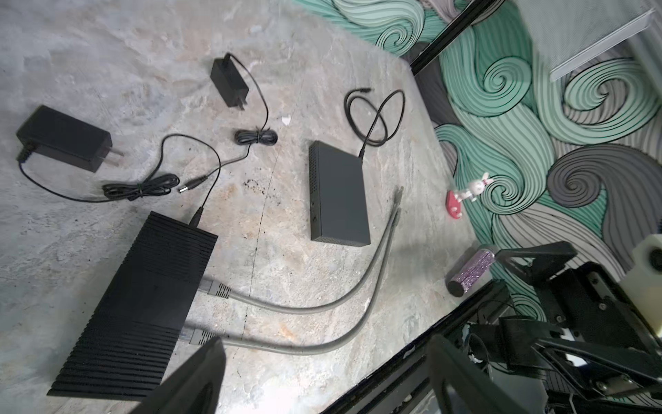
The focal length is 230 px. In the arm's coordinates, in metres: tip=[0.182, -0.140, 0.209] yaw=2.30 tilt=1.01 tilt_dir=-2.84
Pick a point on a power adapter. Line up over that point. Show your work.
Power adapter: at (51, 134)
Going straight down, the gripper lands at: (218, 333)
Gap right in the image ≈ -0.169 m
Gap up in the image ≈ 0.152 m
Image right, in the arm's axes = (cos(yaw), sin(yaw)) = (cos(2.30), sin(2.30)) = (-0.666, 0.746)
Image up, in the arm's axes = (-sin(yaw), cos(yaw)) = (-0.746, -0.666)
Move = gap right × image right + gap up × image up = -0.169 × (-0.666, 0.746) + 0.152 × (-0.746, -0.666) = (-0.001, -0.227) m
New position = tip + move = (0.182, -0.140) + (-0.001, -0.227) = (0.181, -0.367) m
Length of the move = √((-0.001)² + (-0.227)²) = 0.227 m
Already lined up (within 0.02 m)? 0.227 ≥ 0.02, so no
